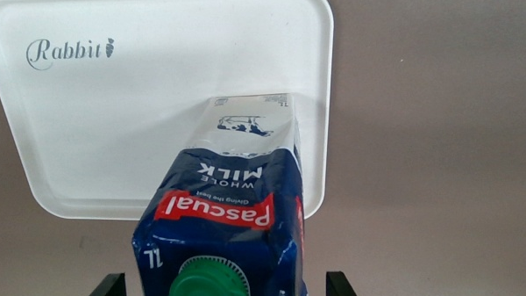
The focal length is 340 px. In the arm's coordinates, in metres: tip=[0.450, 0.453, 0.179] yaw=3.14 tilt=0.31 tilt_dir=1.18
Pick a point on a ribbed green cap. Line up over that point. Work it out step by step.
Ribbed green cap: pixel (208, 295)
Going straight down, the gripper lands at: (226, 277)
Gap right in the picture: about -0.001 m
Gap up in the picture: about 0.020 m, after correcting for the viewing angle (in raw pixels, the point is below the landing spot)
Picture right, in the arm's axes = (cos(yaw), sin(yaw)) = (cos(3.14), sin(3.14)) = (-1.000, 0.002)
Picture up, in the arm's axes = (-sin(yaw), cos(yaw)) = (-0.002, -1.000)
Move = gap right * picture right + gap up * picture up = -0.001 * (-1.000, 0.002) + 0.020 * (-0.002, -1.000) = (0.001, -0.020) m
New position = tip + move = (0.450, 0.453) + (0.001, -0.020) = (0.451, 0.433) m
Distance to move = sqrt(0.001^2 + (-0.020)^2) = 0.02002 m
Lined up before the move (within 0.02 m)? 0.02002 >= 0.02, so no
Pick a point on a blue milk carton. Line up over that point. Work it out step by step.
Blue milk carton: pixel (217, 236)
Going straight down, the gripper lands at: (226, 277)
Gap right in the picture: about -0.001 m
Gap up in the picture: about 0.033 m
Picture right, in the arm's axes = (cos(yaw), sin(yaw)) = (cos(3.14), sin(3.14)) = (-1.000, 0.002)
Picture up, in the arm's axes = (-sin(yaw), cos(yaw)) = (-0.002, -1.000)
Move = gap right * picture right + gap up * picture up = -0.001 * (-1.000, 0.002) + 0.033 * (-0.002, -1.000) = (0.001, -0.033) m
New position = tip + move = (0.450, 0.453) + (0.001, -0.033) = (0.451, 0.420) m
Distance to move = sqrt(0.001^2 + (-0.033)^2) = 0.033 m
Lined up before the move (within 0.02 m)? 0.033 >= 0.02, so no
